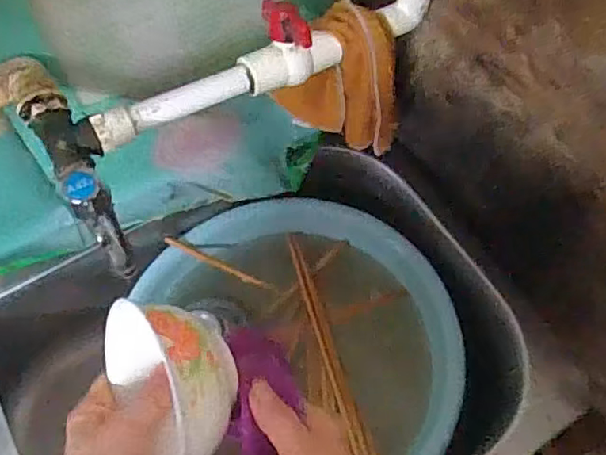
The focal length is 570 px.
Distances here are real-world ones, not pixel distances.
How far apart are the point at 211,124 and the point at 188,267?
158 mm

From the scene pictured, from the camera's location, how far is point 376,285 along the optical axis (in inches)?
25.02

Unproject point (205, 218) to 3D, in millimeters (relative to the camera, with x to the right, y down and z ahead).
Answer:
(-108, -10, 639)

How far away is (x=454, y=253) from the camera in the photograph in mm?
587

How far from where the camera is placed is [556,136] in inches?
18.89

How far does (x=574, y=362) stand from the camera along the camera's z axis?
623mm

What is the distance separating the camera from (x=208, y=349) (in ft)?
1.079

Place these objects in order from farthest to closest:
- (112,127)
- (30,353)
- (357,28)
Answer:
(30,353), (357,28), (112,127)

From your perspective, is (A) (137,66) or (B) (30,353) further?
(B) (30,353)

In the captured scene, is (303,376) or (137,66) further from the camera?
(303,376)

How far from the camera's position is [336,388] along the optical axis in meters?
0.574

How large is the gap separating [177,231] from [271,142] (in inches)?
5.68

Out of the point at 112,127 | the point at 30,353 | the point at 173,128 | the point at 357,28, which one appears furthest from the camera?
the point at 30,353

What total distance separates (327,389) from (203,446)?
269 mm

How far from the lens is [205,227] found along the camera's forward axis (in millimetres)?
640

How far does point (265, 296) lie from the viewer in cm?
63.8

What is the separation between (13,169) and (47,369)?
26.1 centimetres

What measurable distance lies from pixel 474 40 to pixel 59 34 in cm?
32.6

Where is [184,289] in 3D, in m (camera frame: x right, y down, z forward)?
(-0.128, 0.067, 0.627)

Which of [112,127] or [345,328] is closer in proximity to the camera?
[112,127]

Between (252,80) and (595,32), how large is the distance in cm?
24.5

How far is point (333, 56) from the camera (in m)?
0.450

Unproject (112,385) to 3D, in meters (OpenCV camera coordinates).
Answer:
(-0.129, 0.107, 0.394)
